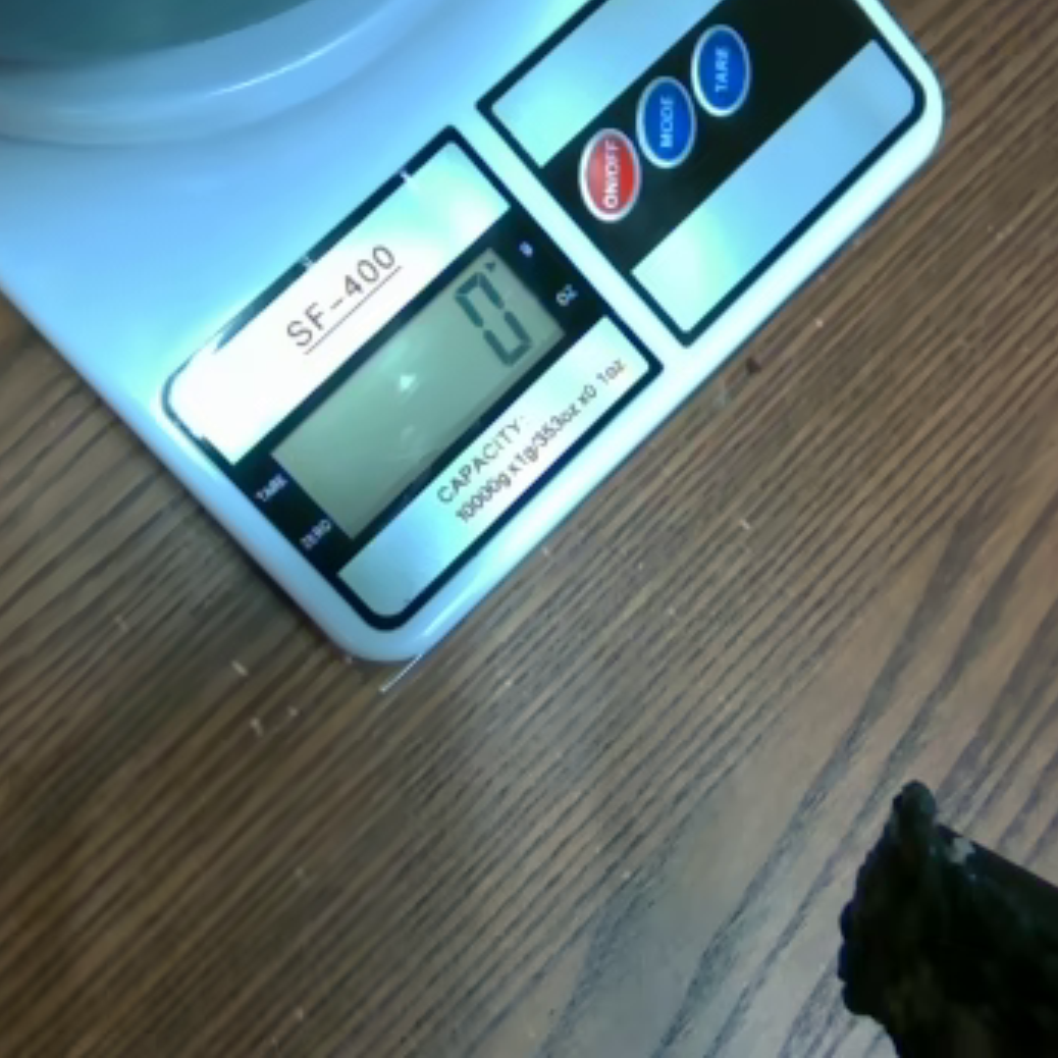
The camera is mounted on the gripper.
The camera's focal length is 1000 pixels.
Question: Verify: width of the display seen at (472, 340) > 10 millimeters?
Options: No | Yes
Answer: Yes

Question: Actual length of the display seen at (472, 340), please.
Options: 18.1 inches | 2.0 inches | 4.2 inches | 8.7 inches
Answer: 2.0 inches

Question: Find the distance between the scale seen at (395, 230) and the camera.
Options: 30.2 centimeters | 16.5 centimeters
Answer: 16.5 centimeters

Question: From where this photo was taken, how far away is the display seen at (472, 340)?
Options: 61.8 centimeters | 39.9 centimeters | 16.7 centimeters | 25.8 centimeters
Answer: 16.7 centimeters

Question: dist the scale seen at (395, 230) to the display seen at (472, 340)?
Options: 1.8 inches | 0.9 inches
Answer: 0.9 inches

